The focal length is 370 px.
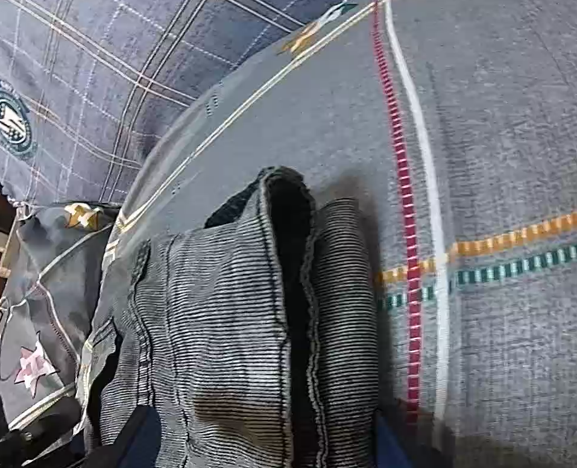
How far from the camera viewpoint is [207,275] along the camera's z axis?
5.59 inches

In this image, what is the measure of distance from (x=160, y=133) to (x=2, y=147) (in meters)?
0.37

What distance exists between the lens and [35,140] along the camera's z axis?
1.792ft

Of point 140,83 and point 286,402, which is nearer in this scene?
point 286,402

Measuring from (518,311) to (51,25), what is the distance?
0.58 meters

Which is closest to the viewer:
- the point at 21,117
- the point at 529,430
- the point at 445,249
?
the point at 529,430

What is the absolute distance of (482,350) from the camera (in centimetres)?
9.4

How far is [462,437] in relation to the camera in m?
0.09

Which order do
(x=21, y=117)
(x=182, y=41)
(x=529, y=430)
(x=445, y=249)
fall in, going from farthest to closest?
(x=21, y=117), (x=182, y=41), (x=445, y=249), (x=529, y=430)

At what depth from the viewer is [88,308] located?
1.603ft

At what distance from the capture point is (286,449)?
0.10m

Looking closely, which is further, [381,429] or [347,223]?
[347,223]

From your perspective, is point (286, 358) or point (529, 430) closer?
point (529, 430)

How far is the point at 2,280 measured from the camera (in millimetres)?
666

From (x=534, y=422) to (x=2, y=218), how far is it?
99.2 cm

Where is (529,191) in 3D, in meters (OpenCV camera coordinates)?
(0.075, -0.017, 0.097)

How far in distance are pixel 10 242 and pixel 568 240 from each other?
906 millimetres

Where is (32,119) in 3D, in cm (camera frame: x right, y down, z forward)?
(-42.8, -22.4, 50.9)

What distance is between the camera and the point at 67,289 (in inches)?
19.19

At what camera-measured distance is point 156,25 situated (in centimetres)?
38.9

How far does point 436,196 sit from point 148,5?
16.62 inches

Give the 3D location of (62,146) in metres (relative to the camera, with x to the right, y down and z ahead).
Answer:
(-0.387, -0.174, 0.553)

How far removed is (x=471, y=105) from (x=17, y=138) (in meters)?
0.72
